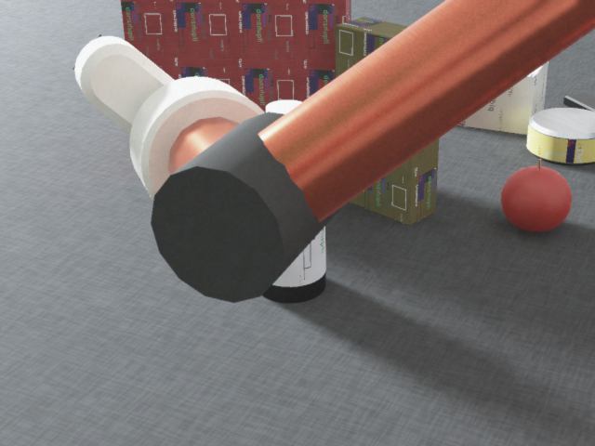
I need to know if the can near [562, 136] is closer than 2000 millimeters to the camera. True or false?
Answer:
true
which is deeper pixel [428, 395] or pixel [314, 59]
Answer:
pixel [314, 59]
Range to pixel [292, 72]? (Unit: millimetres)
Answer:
~879 millimeters
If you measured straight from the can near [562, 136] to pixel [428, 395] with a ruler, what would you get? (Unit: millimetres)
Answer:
~418 millimeters
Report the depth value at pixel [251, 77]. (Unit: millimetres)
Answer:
~887 millimeters
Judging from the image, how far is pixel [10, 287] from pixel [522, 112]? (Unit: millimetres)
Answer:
~572 millimeters
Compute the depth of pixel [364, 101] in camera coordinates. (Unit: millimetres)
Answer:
~351 millimeters
